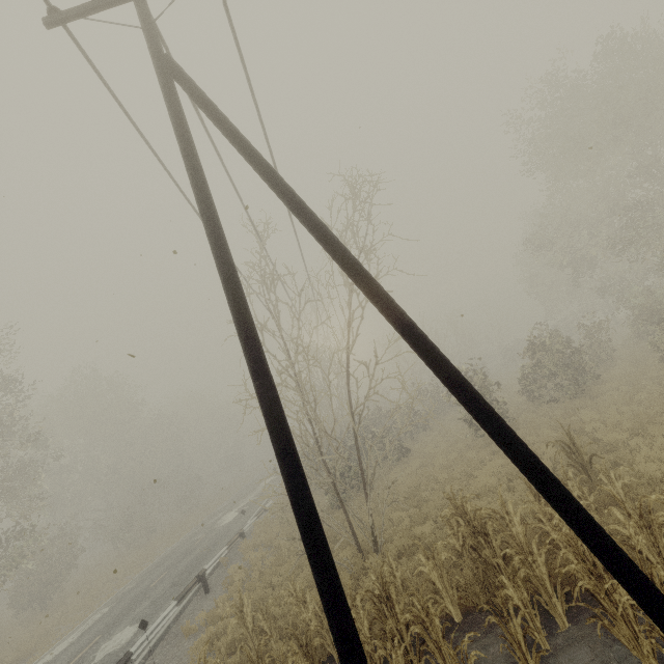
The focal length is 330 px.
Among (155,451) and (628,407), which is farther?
(155,451)

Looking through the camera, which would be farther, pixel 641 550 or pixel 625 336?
pixel 625 336

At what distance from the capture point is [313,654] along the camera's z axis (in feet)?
20.8

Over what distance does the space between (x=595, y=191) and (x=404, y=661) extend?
28428 mm

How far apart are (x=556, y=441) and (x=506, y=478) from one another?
3.44 meters

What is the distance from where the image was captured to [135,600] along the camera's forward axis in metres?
15.6

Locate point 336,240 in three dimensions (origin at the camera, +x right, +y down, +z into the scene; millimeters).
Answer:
(61, -1195, 4320)

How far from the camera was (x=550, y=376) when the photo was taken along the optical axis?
18078 millimetres

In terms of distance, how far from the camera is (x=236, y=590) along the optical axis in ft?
39.2

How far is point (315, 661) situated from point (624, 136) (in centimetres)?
2512

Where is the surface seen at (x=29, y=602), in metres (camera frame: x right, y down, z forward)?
(-20.07, 17.93, 22.03)

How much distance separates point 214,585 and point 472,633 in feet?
43.2

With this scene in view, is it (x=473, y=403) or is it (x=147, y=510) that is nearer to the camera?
(x=473, y=403)

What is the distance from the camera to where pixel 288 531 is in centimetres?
1565

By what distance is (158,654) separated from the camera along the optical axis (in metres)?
10.3

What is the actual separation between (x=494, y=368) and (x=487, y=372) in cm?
898

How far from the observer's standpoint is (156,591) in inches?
611

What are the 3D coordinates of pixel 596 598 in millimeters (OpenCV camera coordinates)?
(3961, 3992, 4980)

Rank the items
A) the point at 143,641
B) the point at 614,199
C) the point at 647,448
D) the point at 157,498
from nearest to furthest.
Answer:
the point at 647,448, the point at 143,641, the point at 614,199, the point at 157,498

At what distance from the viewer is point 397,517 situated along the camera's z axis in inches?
489

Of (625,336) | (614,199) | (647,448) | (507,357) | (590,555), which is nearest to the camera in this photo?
(590,555)
